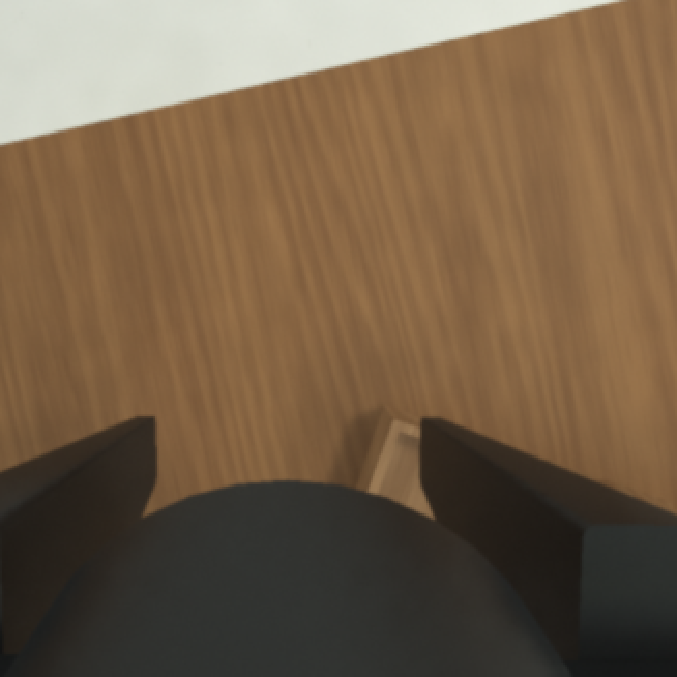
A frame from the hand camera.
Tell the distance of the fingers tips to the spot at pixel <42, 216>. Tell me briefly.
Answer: The spot at pixel <42, 216> lies roughly 240 millimeters from the fingertips.
